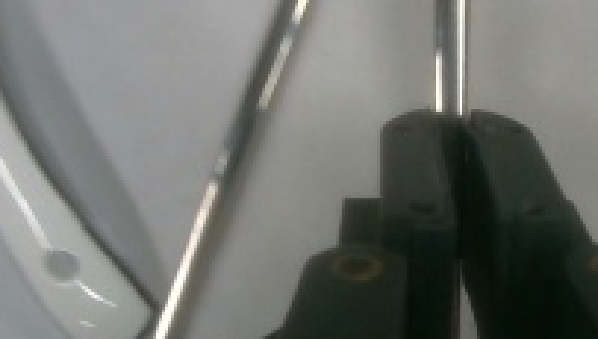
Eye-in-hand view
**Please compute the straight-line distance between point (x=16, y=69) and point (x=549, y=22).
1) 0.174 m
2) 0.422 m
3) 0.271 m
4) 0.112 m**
4

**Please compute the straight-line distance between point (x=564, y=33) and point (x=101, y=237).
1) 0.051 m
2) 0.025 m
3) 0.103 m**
3

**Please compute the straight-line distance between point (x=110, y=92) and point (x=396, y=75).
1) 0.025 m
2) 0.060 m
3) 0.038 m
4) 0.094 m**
2

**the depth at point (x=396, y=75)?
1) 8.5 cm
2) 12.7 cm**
2

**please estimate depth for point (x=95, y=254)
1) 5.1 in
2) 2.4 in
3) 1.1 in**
1

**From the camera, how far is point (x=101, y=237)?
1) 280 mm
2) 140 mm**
2

